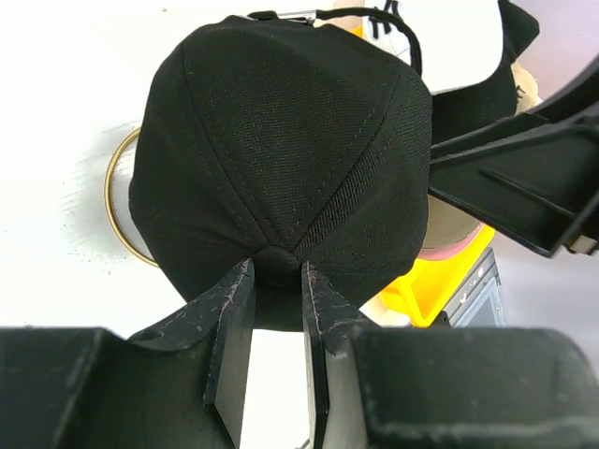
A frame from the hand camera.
(1) Does the black fabric baseball cap @ (284, 153) fit in 20 centimeters of space side to side?
Solution: yes
(2) What's the distance to the black fabric baseball cap @ (284, 153) from the camera position?
Solution: Maybe 14.5 centimeters.
